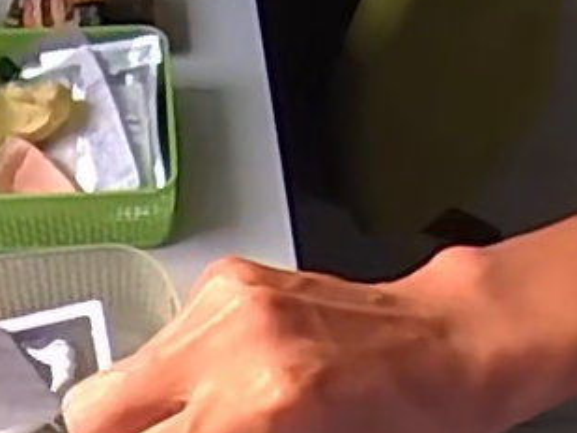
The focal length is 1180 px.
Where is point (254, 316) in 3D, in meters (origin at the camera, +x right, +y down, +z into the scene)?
(-0.009, 0.026, 0.305)

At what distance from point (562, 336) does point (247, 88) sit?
0.488 meters

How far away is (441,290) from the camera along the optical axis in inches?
14.16

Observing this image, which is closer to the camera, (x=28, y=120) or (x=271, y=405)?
(x=271, y=405)

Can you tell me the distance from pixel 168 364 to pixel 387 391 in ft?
0.195

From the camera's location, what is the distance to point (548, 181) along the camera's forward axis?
163.2cm

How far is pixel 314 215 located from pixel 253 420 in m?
1.201

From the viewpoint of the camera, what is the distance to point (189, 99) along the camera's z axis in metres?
0.798

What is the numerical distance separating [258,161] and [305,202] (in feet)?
2.218

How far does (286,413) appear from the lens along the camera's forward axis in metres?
0.289

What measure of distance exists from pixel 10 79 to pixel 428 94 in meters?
0.702

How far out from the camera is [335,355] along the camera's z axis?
1.013 feet

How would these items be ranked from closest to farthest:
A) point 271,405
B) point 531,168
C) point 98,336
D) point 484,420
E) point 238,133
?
point 271,405
point 484,420
point 98,336
point 238,133
point 531,168

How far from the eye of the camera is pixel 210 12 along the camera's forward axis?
2.765ft

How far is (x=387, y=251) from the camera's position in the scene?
154.6cm

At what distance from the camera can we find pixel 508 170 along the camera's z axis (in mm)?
1511

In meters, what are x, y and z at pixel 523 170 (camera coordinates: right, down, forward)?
(0.303, -0.059, 1.544)

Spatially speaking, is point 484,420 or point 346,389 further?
point 484,420

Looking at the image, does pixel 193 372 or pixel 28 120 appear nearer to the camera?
pixel 193 372

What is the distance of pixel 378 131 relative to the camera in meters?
1.400

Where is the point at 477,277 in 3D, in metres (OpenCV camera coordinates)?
(0.058, 0.019, 0.365)

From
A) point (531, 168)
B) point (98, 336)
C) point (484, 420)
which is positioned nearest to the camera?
point (484, 420)

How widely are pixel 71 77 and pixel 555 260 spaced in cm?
44.2
